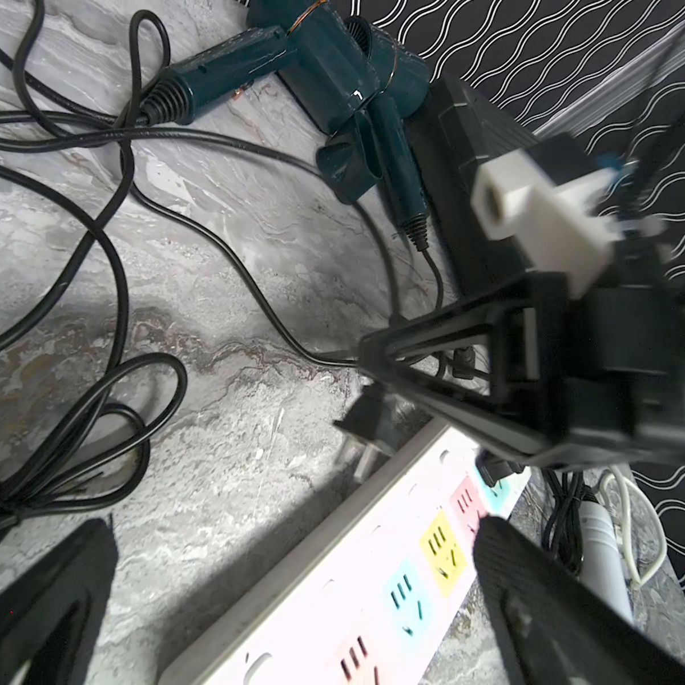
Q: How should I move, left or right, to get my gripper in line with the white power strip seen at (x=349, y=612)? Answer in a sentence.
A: Relative to the gripper, the white power strip seen at (x=349, y=612) is on the right.
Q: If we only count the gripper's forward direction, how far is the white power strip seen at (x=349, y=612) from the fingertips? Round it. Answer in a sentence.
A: Along where the gripper points, the separation between its tips and the white power strip seen at (x=349, y=612) is 4 centimetres.
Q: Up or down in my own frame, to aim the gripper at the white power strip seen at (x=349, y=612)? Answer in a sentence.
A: For pointing at the white power strip seen at (x=349, y=612), the required vertical shift in the gripper's own frame is down.
